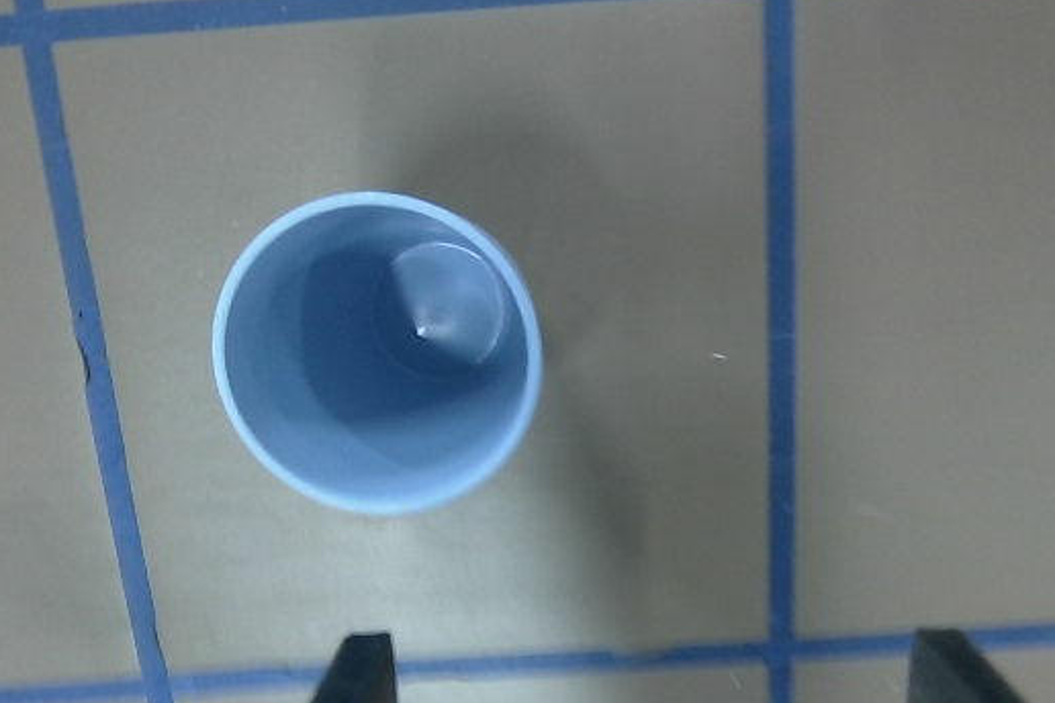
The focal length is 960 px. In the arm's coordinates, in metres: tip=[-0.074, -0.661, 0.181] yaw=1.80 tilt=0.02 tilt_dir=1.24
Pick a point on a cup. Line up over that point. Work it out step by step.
Cup: pixel (377, 354)
Going straight down, the gripper lands at: (618, 425)
Error right in the image ≈ -0.082 m
Error up in the image ≈ 0.028 m
Image right, in the arm's axes = (cos(yaw), sin(yaw)) = (cos(1.80), sin(1.80)) = (-0.227, 0.974)
Image up, in the arm's axes = (-sin(yaw), cos(yaw)) = (-0.974, -0.227)
Move = error right × image right + error up × image up = -0.082 × (-0.227, 0.974) + 0.028 × (-0.974, -0.227) = (-0.009, -0.086) m
New position = tip + move = (-0.074, -0.661) + (-0.009, -0.086) = (-0.083, -0.747) m
Length of the move = √((-0.009)² + (-0.086)²) = 0.086 m
Lined up before the move (within 0.02 m)? 0.086 ≥ 0.02, so no
